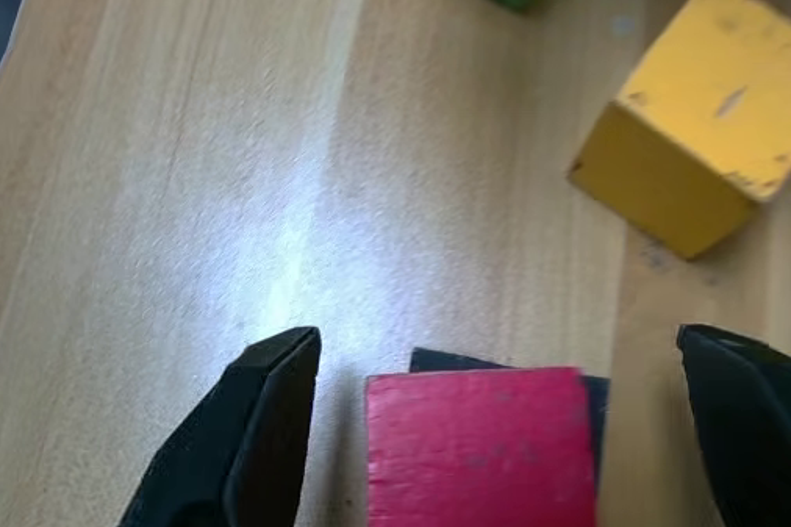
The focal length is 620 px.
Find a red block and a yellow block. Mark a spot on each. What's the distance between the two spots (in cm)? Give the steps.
Red block: pixel (480, 458), depth ≈ 10.6 cm
Yellow block: pixel (722, 105), depth ≈ 12.5 cm
Offset across the image ≈ 8.5 cm
Depth offset = 12.5 - 10.6 = 1.9 cm
Straight-line distance = √(offset across the image² + depth offset²) = √(8.5² + 1.9²) = 8.7 cm
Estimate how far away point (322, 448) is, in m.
0.144
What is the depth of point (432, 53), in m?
0.166
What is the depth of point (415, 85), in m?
0.164
